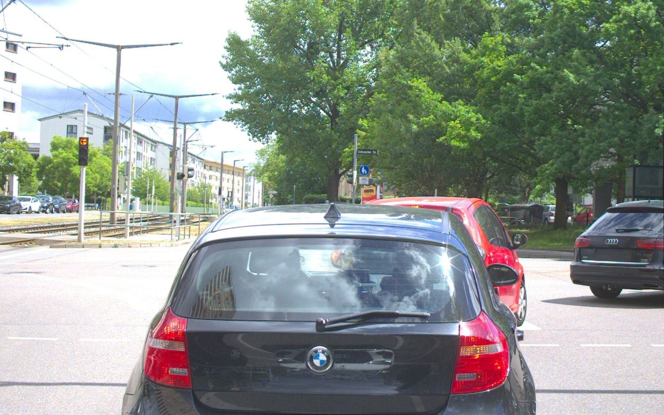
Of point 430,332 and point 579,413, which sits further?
point 579,413

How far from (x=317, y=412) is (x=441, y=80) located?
47860 mm

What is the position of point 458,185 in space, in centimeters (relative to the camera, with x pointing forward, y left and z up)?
(4824, -522, 74)

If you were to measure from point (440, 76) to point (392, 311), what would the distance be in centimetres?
4806

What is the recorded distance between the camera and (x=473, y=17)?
171 ft

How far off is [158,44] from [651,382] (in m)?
55.8

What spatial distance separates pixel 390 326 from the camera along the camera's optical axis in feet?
14.4

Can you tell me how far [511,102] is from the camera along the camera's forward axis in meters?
46.2

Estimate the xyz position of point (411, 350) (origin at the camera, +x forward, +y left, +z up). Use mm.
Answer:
(4380, -302, -541)

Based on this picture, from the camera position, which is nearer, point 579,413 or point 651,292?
point 579,413

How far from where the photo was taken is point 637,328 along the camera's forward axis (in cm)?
1339

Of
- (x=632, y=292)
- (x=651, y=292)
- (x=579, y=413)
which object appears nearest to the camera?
(x=579, y=413)

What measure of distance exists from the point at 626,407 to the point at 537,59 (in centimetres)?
3728

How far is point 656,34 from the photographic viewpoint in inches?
1637

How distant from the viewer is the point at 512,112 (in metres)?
44.0

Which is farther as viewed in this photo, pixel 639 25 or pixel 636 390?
pixel 639 25

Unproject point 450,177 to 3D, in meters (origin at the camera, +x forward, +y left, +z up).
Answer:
(50.95, -5.19, 1.09)

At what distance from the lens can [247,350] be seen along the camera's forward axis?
433 centimetres

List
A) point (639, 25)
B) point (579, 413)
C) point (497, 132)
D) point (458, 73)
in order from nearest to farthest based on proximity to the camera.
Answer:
point (579, 413) → point (639, 25) → point (497, 132) → point (458, 73)

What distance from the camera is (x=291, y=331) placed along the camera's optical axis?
442 centimetres

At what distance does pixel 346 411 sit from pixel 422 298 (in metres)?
0.77

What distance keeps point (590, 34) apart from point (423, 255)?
3494 centimetres

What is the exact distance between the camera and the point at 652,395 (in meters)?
8.93
